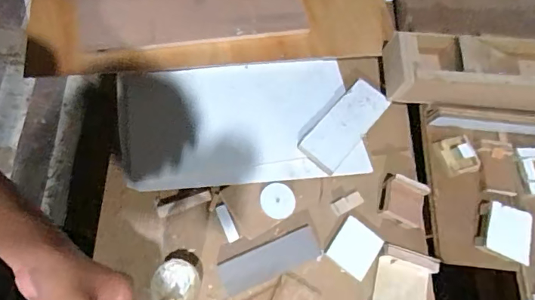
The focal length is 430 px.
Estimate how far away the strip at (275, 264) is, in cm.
64.9
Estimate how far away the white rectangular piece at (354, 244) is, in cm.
66.3
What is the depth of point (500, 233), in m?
0.648
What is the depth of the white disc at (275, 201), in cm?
67.9
